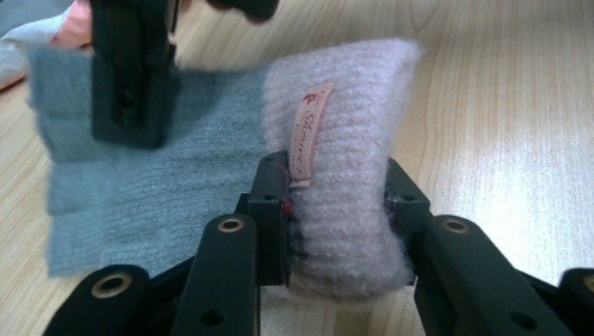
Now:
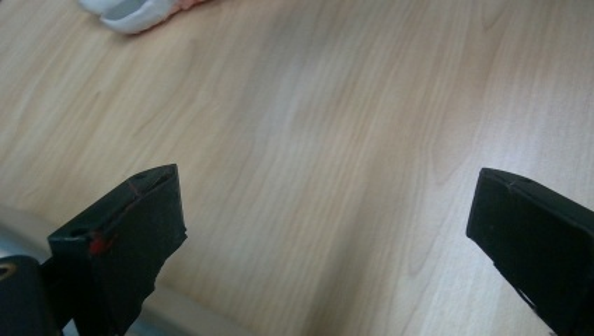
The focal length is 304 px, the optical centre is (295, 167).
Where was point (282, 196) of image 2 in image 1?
hidden
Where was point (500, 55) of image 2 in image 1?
[443, 63]
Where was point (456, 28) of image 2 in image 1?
[378, 39]
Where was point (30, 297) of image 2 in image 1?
on the gripper
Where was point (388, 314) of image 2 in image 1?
out of view
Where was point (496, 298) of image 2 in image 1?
out of view
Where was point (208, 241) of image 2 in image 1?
out of view
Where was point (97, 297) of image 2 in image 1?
on the gripper
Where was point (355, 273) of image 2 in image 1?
out of view
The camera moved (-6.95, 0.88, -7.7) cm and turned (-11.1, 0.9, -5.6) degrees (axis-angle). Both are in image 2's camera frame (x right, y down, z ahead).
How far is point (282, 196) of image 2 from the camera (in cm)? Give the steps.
Match in image 1: hidden, so can't triangulate
Depth by eye ≈ 20.5 cm
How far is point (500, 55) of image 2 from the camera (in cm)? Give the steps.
Match in image 1: (443, 63)
Lens distortion: small
With the camera's turn undone = (443, 63) rotated by (11.1, -0.9, 5.6) degrees = (463, 10)
Shift in y = 10 − 55 = -45 px
Pixels from centre = 10 − 167 = -157 px
Depth = (focal length × move down − pixels from centre × move ahead) / shift = (304 × 0.88 − (-157) × (-7.7)) / (-45) = (267.52 − 1208.9) / (-45) = -941.38 / (-45) = 20.9 cm
